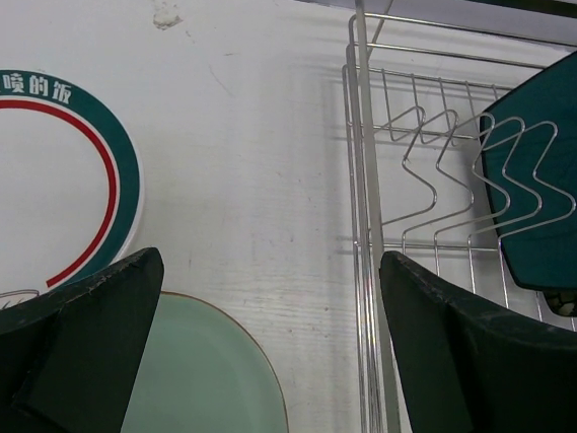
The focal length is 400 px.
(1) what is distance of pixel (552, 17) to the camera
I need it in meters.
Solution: 0.442
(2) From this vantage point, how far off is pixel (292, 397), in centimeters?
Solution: 29.9
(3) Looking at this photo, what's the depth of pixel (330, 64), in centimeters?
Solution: 39.8
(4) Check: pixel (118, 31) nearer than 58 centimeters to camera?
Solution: Yes.
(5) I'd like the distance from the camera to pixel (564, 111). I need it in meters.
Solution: 0.310
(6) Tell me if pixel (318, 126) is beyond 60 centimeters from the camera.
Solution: No.
